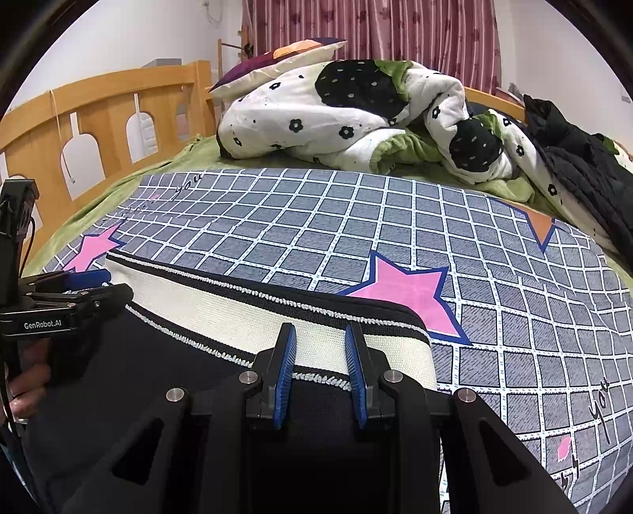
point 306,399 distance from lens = 10.0cm
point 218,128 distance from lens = 49.5cm
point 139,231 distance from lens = 30.6cm
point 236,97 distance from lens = 45.9cm
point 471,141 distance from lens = 33.4cm
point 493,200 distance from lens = 31.0cm
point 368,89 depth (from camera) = 35.2cm
